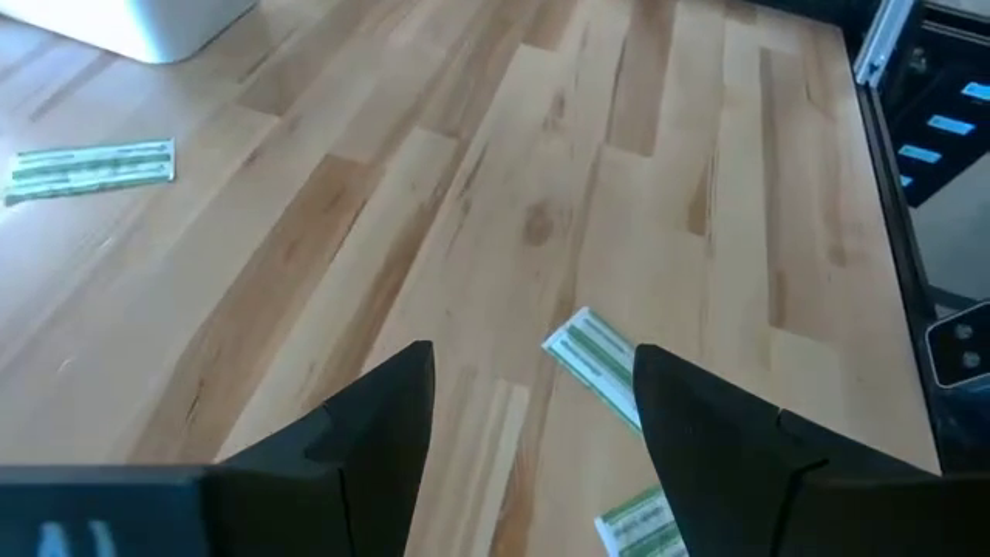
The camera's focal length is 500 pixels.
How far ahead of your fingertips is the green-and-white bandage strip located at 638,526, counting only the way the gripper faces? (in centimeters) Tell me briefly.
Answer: 8.5cm ahead.
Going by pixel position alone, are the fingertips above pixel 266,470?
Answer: Yes.
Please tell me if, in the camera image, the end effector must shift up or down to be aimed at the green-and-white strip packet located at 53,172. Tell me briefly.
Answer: Up, toward the green-and-white strip packet located at 53,172.
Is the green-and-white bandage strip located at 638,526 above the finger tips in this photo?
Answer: No.
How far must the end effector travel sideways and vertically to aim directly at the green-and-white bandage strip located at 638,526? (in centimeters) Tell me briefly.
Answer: Roughly 5.5cm right and 13.2cm down.
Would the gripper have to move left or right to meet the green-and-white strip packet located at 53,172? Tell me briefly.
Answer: The answer is left.
